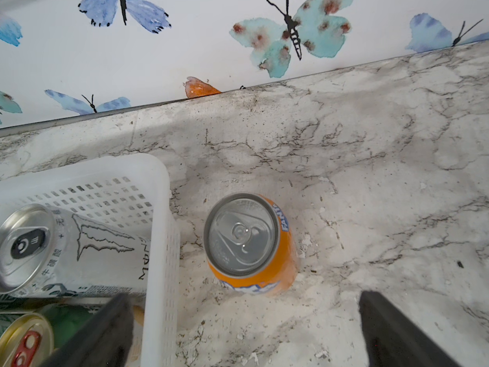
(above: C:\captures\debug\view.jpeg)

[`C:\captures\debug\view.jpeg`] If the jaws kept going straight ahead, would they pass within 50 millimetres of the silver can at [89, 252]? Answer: no
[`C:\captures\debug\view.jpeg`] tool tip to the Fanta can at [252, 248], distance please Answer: 78 millimetres
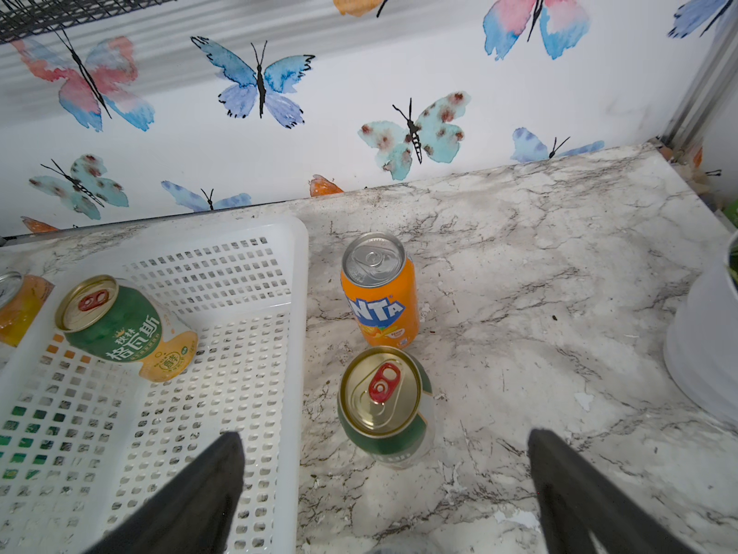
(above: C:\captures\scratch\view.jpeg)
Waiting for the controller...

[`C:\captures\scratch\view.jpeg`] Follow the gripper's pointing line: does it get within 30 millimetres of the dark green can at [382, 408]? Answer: no
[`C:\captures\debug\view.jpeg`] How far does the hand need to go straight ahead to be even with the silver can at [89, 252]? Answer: 81 millimetres
